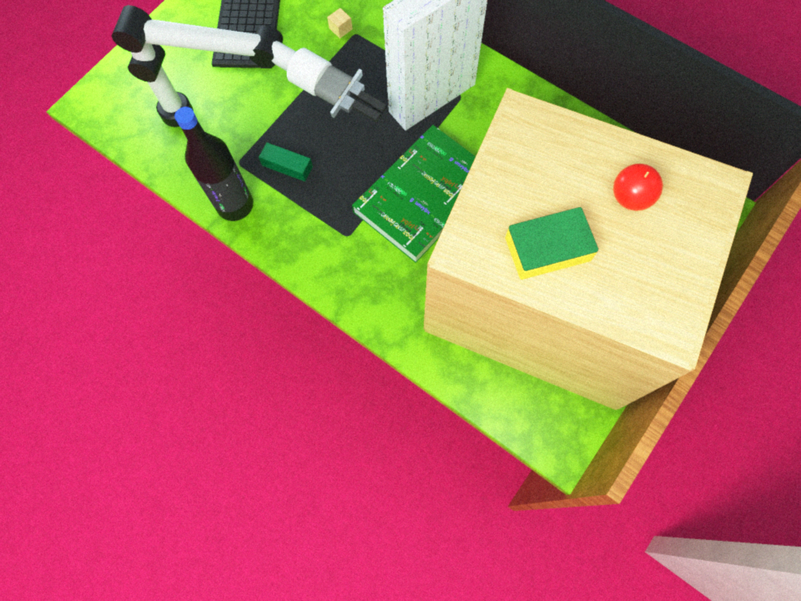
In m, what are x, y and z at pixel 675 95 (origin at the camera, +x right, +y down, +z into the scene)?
(0.571, -0.426, 1.336)

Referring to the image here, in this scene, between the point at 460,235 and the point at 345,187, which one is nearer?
the point at 460,235

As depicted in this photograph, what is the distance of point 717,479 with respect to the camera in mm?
1794

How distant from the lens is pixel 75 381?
1913 mm

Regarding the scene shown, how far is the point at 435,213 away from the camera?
124.1 cm

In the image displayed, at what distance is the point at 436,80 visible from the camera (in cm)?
125.5

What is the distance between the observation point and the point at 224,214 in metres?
1.255

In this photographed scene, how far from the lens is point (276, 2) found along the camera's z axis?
4.708 ft

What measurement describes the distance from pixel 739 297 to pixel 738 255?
6.64 inches

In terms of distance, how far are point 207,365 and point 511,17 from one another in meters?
1.264

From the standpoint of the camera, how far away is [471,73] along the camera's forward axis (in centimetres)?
132.3

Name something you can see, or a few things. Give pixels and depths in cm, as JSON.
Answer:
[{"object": "bottle", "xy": [214, 169], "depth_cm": 110.1}]

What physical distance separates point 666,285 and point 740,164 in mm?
674

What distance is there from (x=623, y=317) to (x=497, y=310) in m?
0.174

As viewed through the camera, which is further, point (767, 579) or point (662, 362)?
point (767, 579)

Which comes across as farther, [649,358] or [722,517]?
[722,517]

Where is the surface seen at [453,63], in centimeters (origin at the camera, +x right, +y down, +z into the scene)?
(10.2, -45.9, 124.3)

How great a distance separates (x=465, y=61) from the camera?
1.268 metres
